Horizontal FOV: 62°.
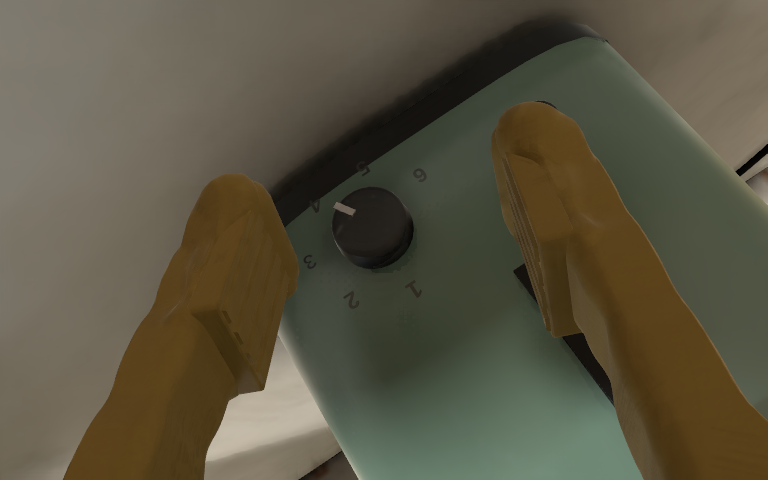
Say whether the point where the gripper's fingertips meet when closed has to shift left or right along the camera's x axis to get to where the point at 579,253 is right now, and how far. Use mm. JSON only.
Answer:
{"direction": "right", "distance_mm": 28}

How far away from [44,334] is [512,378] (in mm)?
154

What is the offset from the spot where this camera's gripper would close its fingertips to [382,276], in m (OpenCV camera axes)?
(-0.001, 0.019, 0.056)

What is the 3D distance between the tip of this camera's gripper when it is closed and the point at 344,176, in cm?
7.2

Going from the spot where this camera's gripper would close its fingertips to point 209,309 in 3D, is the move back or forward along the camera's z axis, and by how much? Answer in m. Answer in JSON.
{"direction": "back", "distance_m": 0.032}

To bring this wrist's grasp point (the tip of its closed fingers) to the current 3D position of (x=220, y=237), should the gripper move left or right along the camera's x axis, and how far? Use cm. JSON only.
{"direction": "left", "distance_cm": 3.2}

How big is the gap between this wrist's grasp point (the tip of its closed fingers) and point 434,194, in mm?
62

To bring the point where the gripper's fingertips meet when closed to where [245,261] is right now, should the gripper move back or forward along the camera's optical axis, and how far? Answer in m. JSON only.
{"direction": "back", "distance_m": 0.019}

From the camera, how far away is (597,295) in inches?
3.44

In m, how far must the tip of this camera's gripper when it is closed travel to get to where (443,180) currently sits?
0.07

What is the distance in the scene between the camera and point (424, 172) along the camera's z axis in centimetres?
19.8

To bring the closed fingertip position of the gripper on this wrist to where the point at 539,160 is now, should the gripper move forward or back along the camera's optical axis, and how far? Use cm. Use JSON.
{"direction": "back", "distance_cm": 2.4}

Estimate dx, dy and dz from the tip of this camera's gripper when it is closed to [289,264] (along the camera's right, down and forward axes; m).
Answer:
(-0.021, 0.013, 0.002)

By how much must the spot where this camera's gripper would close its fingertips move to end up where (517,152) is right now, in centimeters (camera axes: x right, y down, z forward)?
(2.3, -0.8, -2.0)

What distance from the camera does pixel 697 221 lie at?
178 mm

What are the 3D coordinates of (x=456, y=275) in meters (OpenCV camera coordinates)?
(0.021, 0.010, 0.186)

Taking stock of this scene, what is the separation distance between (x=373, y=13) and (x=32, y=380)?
0.18 m

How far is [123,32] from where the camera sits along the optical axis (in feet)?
0.46

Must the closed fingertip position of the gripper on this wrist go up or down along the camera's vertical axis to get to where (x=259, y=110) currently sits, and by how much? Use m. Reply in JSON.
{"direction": "up", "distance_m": 0.029}

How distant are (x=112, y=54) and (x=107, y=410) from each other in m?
0.09
